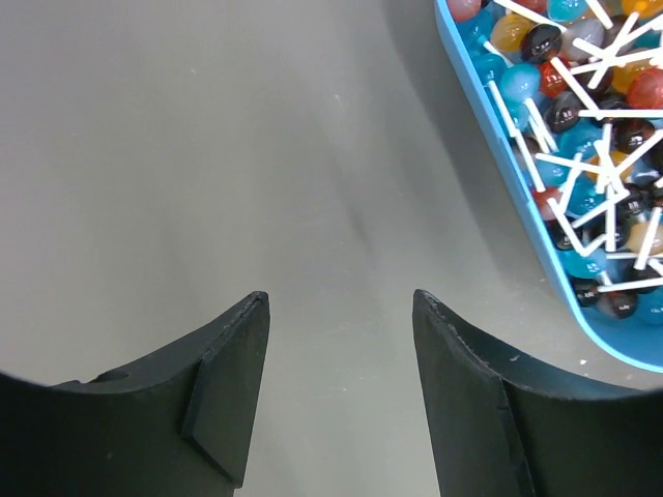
In a straight line, how far is the blue tray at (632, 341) from the fingertips? In cm, please. Format: JSON
Answer:
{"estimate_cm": 11.8}
